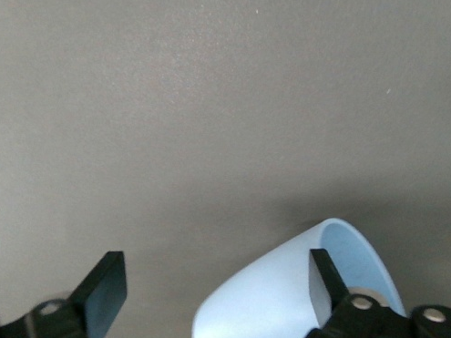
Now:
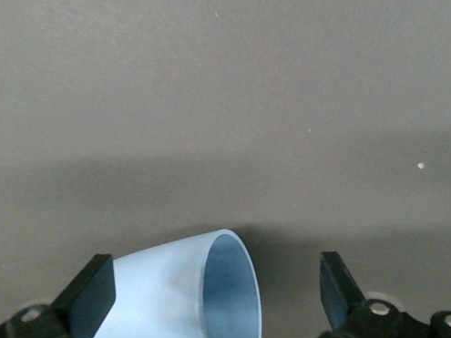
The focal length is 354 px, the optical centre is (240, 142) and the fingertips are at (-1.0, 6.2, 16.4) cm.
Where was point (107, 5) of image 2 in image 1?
[159, 42]
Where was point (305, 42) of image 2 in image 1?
[355, 3]
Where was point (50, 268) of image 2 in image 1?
[181, 298]
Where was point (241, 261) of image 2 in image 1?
[360, 249]
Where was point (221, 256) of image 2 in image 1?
[337, 247]
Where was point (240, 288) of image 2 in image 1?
[368, 278]
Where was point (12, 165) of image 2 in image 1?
[123, 211]
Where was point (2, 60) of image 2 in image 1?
[91, 123]
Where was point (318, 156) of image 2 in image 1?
[408, 114]
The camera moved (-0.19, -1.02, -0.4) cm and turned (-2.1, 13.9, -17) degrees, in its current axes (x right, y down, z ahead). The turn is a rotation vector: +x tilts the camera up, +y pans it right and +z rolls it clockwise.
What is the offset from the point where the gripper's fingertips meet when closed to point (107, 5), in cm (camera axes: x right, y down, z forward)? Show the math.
Match in image 1: (159, 42)
Lens distortion: small
Corrected for the turn = (159, 42) rotated by (2.1, -13.9, 17) degrees = (101, -15)
Shift in y = -15 - 5 = -20 px
Pixels from centre = -15 - 142 = -157 px
Depth = (focal length * move down - pixels from centre * move ahead) / shift = (354 * (-1.02) - (-157) * (-0.4)) / (-20) = (-361.08 - 62.8) / (-20) = -423.88 / (-20) = 21.2 cm
Right of the camera = (x - centre x) * depth / focal length = (107 - 240) * 21.2 / 354 = -8.0 cm
Down from the camera = (y - centre y) * depth / focal length = (5 - 142) * 21.2 / 354 = -8.2 cm
From the fingertips = (right, down, depth) - fingertips = (-8.0, -8.2, 21.2) - (-1.0, 6.2, 16.4) = (-7.0, -14.4, 4.8) cm
Is that point where the fingertips would close? no
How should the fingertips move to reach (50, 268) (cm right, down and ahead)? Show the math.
Match in image 1: (181, 298)
Lens distortion: small, but the point shifts too little to triangulate reliably
Depth ≈ 25.9 cm
Right of the camera ≈ -14.1 cm
Down from the camera ≈ 9.3 cm
From the fingertips = (right, down, depth) - fingertips = (-14.1, 9.3, 25.9) - (-1.0, 6.2, 16.4) = (-13.1, 3.1, 9.5) cm
Is that point where the fingertips would close? no
